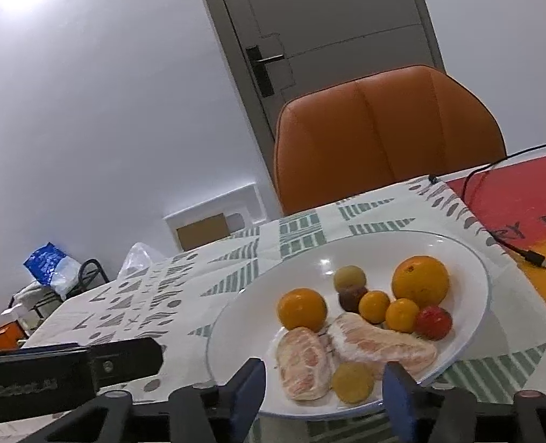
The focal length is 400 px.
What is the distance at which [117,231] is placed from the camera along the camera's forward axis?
1917mm

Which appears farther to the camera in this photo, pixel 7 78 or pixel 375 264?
pixel 7 78

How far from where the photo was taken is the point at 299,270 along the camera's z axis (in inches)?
14.10

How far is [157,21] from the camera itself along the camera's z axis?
1.58 metres

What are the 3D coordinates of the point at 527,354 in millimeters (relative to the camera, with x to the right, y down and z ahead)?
(154, 78, 199)

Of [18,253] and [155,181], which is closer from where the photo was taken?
[155,181]

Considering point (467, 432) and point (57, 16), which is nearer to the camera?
point (467, 432)

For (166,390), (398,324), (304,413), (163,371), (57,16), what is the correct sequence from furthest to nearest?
1. (57,16)
2. (163,371)
3. (166,390)
4. (398,324)
5. (304,413)

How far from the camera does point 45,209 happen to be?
6.198ft

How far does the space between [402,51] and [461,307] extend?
1.61m

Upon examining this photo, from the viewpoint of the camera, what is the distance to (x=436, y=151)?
2.572 feet

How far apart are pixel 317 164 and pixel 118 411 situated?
723 mm

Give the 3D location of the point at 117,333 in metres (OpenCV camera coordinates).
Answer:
(-0.193, 0.130, 0.451)

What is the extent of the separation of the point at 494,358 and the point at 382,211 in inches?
11.35

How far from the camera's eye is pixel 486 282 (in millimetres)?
227

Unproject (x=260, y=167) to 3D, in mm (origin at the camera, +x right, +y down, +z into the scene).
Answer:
(-57, -241, 1785)

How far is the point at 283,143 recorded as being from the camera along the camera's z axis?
77.8 centimetres

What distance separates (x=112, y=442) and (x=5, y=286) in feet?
8.47

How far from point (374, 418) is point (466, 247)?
5.62 inches

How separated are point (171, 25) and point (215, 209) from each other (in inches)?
34.37

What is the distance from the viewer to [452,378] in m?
0.21

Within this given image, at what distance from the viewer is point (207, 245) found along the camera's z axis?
0.61 m

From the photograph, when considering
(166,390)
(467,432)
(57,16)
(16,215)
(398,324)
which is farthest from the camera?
(16,215)
